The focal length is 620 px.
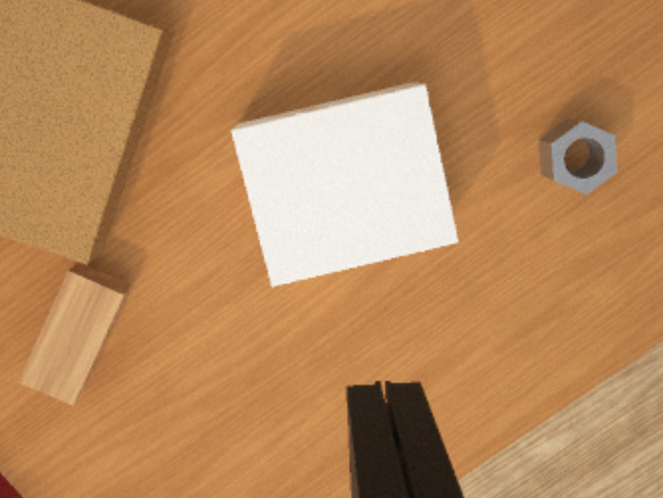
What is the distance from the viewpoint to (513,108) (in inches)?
14.73

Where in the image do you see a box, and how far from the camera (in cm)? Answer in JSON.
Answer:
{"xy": [346, 183], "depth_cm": 34.2}

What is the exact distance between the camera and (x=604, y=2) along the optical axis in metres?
0.36

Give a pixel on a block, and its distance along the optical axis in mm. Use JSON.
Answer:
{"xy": [74, 332], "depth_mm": 385}

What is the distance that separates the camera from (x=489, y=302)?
41.0cm

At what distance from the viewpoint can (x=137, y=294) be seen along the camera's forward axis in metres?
0.40

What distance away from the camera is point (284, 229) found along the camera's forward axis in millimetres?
348

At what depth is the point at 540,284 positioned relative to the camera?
16.08 inches

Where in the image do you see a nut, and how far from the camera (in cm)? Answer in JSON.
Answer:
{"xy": [596, 159], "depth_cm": 37.5}
